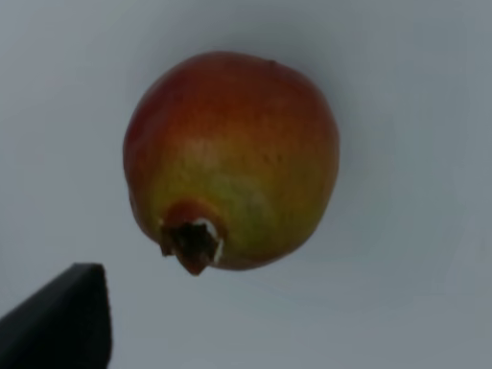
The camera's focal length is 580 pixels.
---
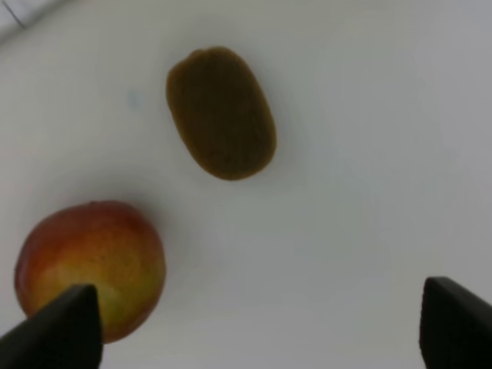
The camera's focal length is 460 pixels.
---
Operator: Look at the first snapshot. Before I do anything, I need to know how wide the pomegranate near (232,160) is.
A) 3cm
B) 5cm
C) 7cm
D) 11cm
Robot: C
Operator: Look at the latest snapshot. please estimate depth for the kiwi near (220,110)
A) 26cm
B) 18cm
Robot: A
